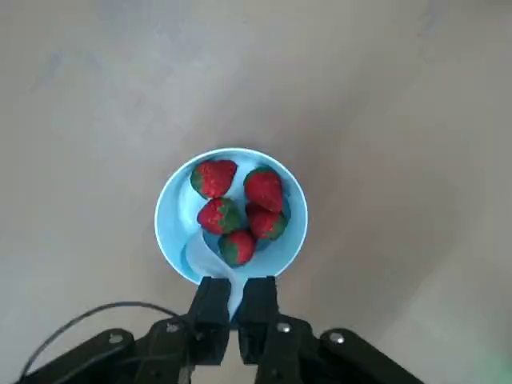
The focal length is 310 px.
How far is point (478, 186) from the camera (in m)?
0.317
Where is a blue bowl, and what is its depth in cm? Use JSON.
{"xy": [180, 204], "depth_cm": 26.7}
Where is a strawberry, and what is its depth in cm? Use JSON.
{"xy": [212, 176], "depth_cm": 24.5}
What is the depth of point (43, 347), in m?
0.293
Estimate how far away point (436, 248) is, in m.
0.328
